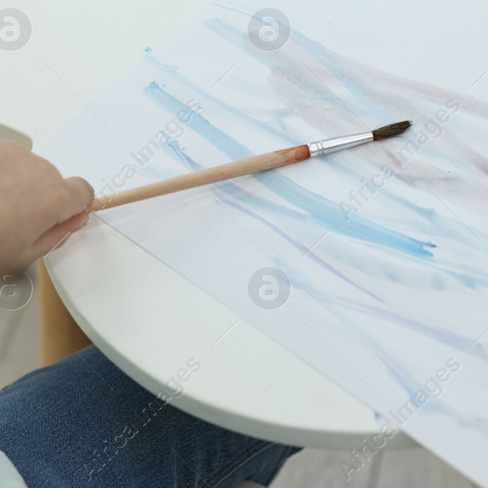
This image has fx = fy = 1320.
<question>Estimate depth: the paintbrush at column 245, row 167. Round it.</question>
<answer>~0.66 m</answer>
